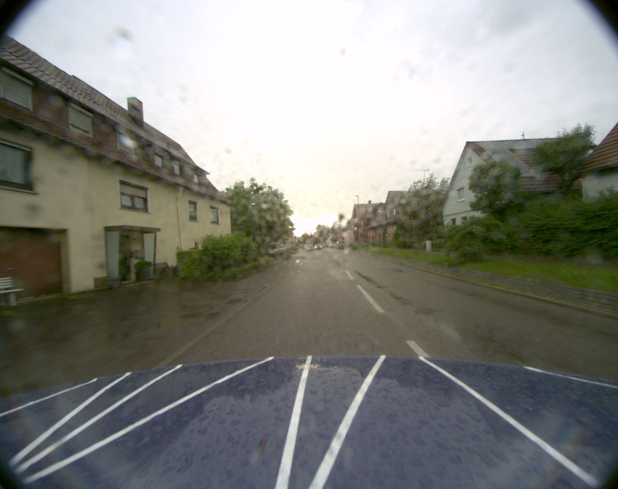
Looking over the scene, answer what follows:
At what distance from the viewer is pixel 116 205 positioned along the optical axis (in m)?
9.05

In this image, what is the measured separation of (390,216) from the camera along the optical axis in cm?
3431

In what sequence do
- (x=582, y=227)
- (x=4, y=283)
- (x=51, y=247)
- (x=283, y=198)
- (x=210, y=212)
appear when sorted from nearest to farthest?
1. (x=4, y=283)
2. (x=51, y=247)
3. (x=582, y=227)
4. (x=210, y=212)
5. (x=283, y=198)

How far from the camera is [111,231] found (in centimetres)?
838

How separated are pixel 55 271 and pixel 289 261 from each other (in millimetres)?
15676

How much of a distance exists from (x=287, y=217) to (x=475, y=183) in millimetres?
19426

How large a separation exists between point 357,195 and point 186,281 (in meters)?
28.5

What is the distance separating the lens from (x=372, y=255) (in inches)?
825

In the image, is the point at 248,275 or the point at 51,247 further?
the point at 248,275

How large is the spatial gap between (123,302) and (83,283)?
2440mm

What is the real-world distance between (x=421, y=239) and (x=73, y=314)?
31920 mm

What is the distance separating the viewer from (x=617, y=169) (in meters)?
9.15

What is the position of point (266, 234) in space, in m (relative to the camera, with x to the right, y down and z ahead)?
(-4.90, -1.41, 24.46)

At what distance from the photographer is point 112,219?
29.1 ft

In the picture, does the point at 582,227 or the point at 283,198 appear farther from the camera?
the point at 283,198

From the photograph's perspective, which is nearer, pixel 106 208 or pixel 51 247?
pixel 51 247

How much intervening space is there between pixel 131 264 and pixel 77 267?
2013mm

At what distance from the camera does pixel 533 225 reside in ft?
32.6

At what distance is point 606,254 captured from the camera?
7654 mm

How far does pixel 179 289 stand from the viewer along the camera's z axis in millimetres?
8602

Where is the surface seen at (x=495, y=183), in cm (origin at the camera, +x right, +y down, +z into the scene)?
(998, -340, 1170)

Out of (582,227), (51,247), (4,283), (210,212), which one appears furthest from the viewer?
(210,212)

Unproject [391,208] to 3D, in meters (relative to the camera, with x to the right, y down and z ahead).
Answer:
(12.63, -5.90, 33.68)
